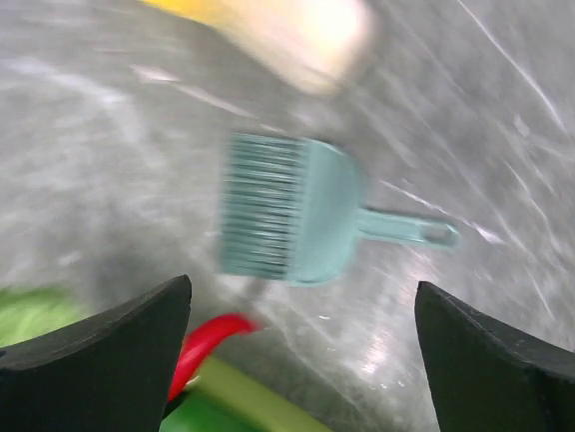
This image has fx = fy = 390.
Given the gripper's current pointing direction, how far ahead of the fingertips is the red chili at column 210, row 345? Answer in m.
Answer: about 0.021 m
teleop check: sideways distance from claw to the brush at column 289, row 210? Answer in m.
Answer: left 0.019 m
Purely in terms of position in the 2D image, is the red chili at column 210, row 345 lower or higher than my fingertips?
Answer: lower
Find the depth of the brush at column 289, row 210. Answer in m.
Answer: about 0.325 m
